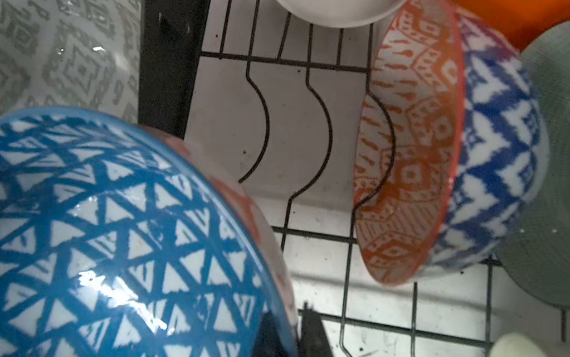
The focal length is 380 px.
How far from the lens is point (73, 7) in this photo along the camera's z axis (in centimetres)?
21.8

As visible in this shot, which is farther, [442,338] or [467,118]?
[442,338]

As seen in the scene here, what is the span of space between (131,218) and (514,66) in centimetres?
14.1

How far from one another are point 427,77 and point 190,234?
0.142 m

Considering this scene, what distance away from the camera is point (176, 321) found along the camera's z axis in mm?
146

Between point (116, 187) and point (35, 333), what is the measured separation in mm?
54

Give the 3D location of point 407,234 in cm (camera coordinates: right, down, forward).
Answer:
(6.0, 2.4, 19.1)

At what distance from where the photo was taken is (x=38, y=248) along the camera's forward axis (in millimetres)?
135

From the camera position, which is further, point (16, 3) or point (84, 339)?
point (16, 3)

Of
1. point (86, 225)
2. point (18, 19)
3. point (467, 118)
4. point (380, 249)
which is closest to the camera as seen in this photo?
point (467, 118)

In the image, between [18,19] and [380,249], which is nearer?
[380,249]

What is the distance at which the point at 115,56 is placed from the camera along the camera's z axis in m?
0.239

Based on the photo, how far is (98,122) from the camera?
89mm

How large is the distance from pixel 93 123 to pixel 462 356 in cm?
21.8

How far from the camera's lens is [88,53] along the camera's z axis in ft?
0.784

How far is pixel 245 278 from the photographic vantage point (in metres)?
0.130

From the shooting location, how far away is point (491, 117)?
112mm

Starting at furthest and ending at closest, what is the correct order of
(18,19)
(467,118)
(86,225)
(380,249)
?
(18,19)
(380,249)
(86,225)
(467,118)

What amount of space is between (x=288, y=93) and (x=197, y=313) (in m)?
0.139

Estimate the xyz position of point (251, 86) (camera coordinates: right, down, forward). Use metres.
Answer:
(-0.022, -0.058, 0.241)

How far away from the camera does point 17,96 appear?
0.228 metres

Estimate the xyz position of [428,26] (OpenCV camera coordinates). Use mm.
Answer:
(68, -67, 168)

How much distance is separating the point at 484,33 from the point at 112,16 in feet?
0.678
